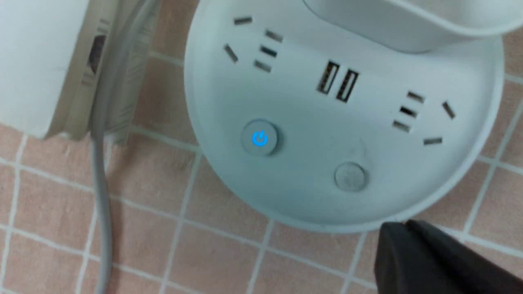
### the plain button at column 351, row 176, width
~15 mm

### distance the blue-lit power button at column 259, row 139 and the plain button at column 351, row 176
~44 mm

